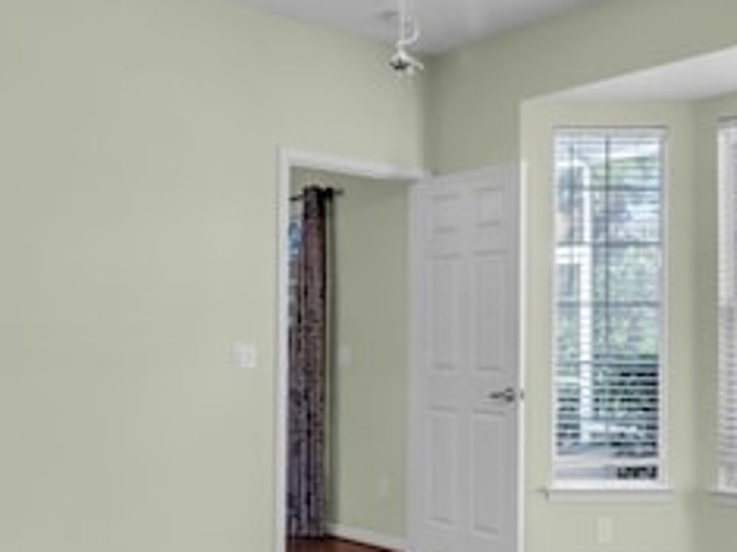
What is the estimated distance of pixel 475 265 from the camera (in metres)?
5.10

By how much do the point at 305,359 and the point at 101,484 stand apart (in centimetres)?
228

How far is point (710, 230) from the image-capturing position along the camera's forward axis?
4710 mm

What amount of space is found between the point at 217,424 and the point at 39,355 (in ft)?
2.88

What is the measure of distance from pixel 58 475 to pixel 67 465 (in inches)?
2.1

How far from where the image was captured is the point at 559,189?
503 cm

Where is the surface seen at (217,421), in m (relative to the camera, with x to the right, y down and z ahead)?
(-0.70, 0.71, 4.75)

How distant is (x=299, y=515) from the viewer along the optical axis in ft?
20.9

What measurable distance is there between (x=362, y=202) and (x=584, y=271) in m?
1.79

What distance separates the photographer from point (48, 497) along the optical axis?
424cm

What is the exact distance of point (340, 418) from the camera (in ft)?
20.8

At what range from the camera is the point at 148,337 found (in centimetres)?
458

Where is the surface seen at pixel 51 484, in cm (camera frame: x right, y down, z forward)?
(-130, 89, 425)

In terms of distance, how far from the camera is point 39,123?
436cm

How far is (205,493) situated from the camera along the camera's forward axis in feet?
15.3

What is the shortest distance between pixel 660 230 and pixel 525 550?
1781 millimetres

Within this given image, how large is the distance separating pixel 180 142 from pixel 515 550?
2512 mm

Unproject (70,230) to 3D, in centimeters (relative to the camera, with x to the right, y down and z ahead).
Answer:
(-122, -17, 439)

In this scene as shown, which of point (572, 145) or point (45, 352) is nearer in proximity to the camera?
point (45, 352)
